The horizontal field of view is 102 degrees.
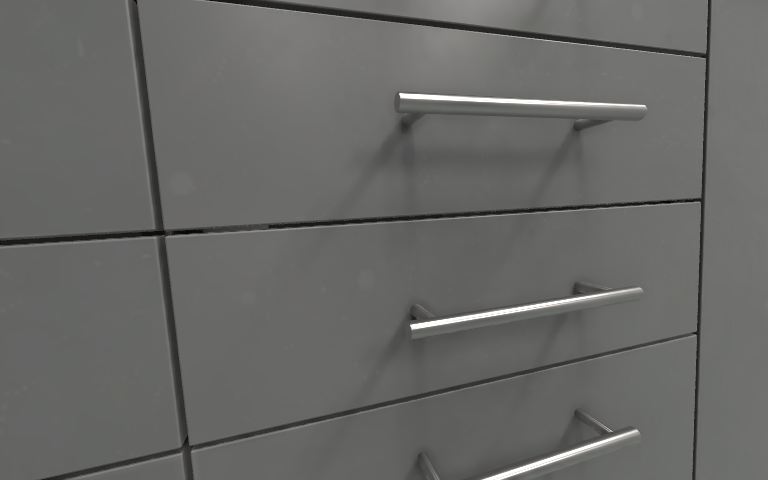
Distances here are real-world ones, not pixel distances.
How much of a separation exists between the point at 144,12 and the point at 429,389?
31.8cm

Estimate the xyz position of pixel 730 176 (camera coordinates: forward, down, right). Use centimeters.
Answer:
(33.4, -6.8, 37.2)

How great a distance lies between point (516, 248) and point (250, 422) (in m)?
0.243

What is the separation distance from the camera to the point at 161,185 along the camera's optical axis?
19.2 centimetres

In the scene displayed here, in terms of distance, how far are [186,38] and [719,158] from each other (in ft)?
1.622

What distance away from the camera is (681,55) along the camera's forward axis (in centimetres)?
30.3

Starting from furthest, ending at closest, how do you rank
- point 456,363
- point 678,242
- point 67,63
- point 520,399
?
point 678,242 → point 520,399 → point 456,363 → point 67,63

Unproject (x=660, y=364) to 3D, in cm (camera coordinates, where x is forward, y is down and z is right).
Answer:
(32.4, 13.0, 28.8)

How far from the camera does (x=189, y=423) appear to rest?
205 millimetres

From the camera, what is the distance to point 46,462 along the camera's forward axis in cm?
18.5

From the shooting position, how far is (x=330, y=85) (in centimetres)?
21.5

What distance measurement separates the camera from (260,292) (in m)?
0.212

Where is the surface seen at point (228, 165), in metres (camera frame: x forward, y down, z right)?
(0.201, -0.048, -0.100)

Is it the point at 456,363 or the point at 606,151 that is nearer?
the point at 456,363

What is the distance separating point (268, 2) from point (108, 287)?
8.06 inches

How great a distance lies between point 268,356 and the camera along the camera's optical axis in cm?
21.6

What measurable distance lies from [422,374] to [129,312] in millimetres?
206

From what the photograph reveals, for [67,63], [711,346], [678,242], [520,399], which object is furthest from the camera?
[711,346]

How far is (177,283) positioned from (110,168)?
77 mm

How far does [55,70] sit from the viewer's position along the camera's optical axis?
6.85 inches

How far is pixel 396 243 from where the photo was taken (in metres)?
0.236

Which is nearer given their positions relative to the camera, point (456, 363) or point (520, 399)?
point (456, 363)
